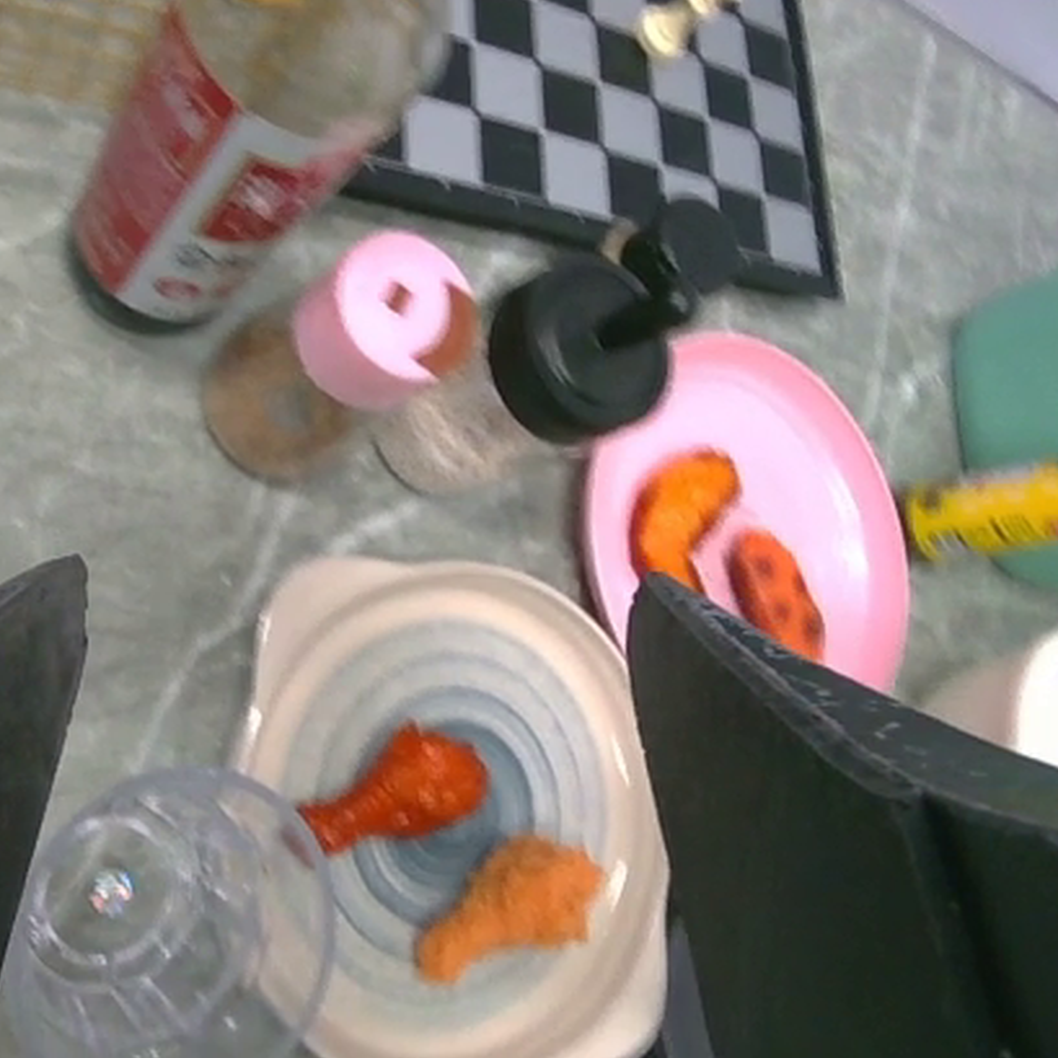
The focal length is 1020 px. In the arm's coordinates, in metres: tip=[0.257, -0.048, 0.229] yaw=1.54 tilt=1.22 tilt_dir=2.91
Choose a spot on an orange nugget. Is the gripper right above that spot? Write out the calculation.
Orange nugget: at (529, 896)
Spot straight below the gripper: (58, 677)
Error right in the picture ≈ 0.157 m
Error up in the picture ≈ -0.070 m
Picture right, in the arm's axes = (cos(yaw), sin(yaw)) = (cos(1.54), sin(1.54)) = (0.031, 1.000)
Picture up, in the arm's axes = (-sin(yaw), cos(yaw)) = (-1.000, 0.031)
Move = error right · picture right + error up · picture up = 0.157 · (0.031, 1.000) + (-0.070) · (-1.000, 0.031) = (0.075, 0.155) m
New position = tip + move = (0.257, -0.048) + (0.075, 0.155) = (0.332, 0.107) m
Length of the move = √(0.075² + 0.155²) = 0.172 m
Lined up (within 0.02 m)? 0.172 ≥ 0.02, so no
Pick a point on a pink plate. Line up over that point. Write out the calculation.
Pink plate: at (741, 399)
Spot straight below the gripper: (58, 677)
Error right in the picture ≈ 0.311 m
Error up in the picture ≈ 0.150 m
Picture right, in the arm's axes = (cos(yaw), sin(yaw)) = (cos(1.54), sin(1.54)) = (0.031, 1.000)
Picture up, in the arm's axes = (-sin(yaw), cos(yaw)) = (-1.000, 0.031)
Move = error right · picture right + error up · picture up = 0.311 · (0.031, 1.000) + 0.150 · (-1.000, 0.031) = (-0.140, 0.316) m
New position = tip + move = (0.257, -0.048) + (-0.140, 0.316) = (0.117, 0.268) m
Length of the move = √((-0.140)² + 0.316²) = 0.346 m
Lined up before the move (within 0.02 m)? 0.346 ≥ 0.02, so no
